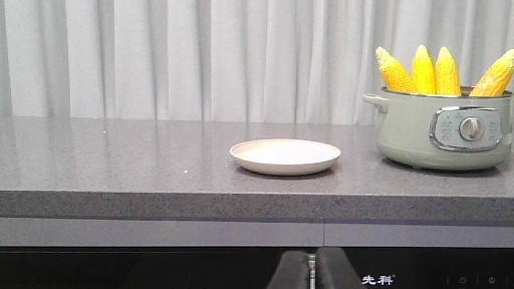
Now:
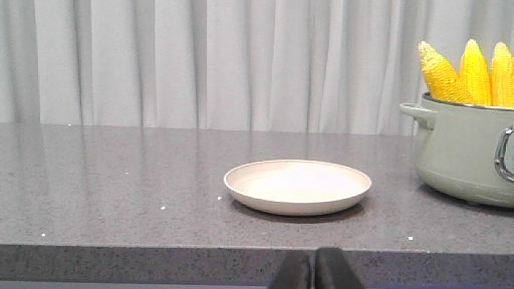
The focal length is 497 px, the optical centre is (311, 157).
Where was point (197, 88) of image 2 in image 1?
[202, 87]
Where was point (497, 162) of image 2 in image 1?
[431, 135]
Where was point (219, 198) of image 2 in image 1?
[226, 165]
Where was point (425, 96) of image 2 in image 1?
[382, 89]
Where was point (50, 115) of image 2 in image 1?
[79, 111]
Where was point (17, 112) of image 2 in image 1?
[50, 108]
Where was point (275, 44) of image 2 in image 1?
[268, 49]
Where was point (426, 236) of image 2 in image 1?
[376, 186]
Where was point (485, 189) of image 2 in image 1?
[423, 155]
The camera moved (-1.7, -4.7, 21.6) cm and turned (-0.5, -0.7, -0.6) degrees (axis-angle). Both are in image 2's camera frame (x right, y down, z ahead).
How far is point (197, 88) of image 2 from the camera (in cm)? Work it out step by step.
Match in image 1: (202, 87)
Lens distortion: small
With the camera's turn undone = (202, 87) rotated by (0.5, 0.7, 0.6) degrees = (209, 82)
Shift in x = 209 - 197 = 12 px
Pixels from centre = 209 - 311 = -102 px
Depth = (focal length * move right - pixels from centre * move ahead) / shift = (497 * (-1.7) - (-102) * 21.6) / 12 = (-844.9 - (-2203.2)) / 12 = 1358.3 / 12 = 113.2 cm
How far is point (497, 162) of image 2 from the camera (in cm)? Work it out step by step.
Match in image 1: (431, 135)
Lens distortion: small
With the camera's turn undone = (431, 135) rotated by (0.5, 0.7, 0.6) degrees = (438, 132)
Shift in x = 438 - 497 = -59 px
Pixels from centre = 438 - 311 = 127 px
Depth = (focal length * move right - pixels from centre * move ahead) / shift = (497 * (-1.7) - 127 * 21.6) / (-59) = (-844.9 - 2743.2) / (-59) = -3588.1 / (-59) = 60.8 cm
